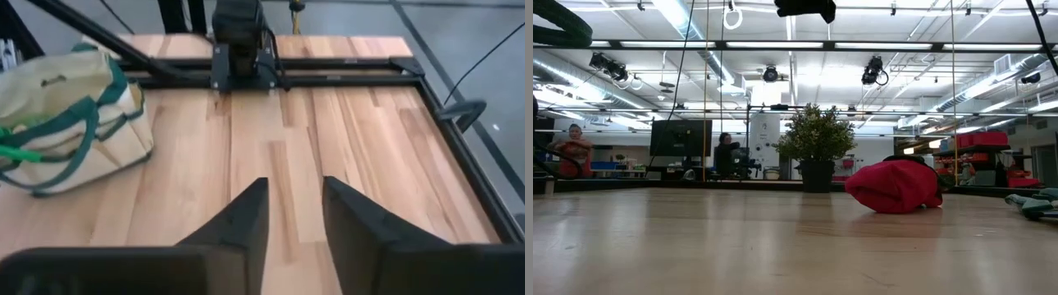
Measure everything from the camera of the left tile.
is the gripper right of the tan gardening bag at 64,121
Yes
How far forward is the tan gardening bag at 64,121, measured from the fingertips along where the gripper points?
Roughly 20.2 centimetres
